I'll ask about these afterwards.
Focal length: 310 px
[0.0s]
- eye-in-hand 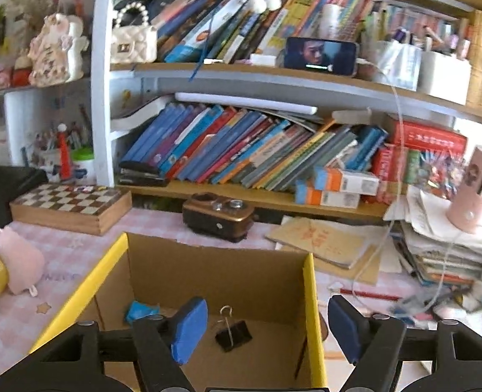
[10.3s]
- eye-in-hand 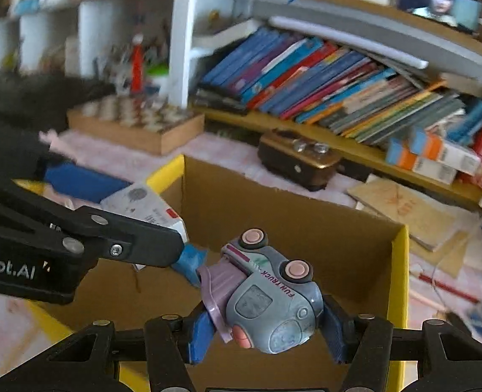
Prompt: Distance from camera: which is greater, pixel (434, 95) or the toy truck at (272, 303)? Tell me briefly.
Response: It's pixel (434, 95).

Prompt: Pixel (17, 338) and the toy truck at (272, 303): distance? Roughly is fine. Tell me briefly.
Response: They're about 295 mm apart.

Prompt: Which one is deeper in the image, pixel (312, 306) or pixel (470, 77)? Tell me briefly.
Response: It's pixel (470, 77).

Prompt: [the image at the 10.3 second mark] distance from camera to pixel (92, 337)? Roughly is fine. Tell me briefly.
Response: The camera is 76 mm from pixel (92, 337).

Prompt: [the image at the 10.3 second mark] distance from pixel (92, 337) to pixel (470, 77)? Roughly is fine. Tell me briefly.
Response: About 772 mm, straight-line.

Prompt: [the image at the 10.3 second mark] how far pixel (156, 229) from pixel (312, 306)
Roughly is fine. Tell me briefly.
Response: Around 71 mm.

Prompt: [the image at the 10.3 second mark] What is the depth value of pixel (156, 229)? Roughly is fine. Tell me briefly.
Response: Looks like 129 mm.

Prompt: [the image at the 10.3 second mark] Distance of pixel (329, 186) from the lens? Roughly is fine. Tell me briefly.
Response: It's about 538 mm away.

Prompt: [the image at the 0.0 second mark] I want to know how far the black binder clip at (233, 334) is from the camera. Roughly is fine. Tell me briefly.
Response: Around 366 mm.

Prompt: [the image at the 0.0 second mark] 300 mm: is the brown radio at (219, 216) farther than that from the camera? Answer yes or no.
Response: Yes

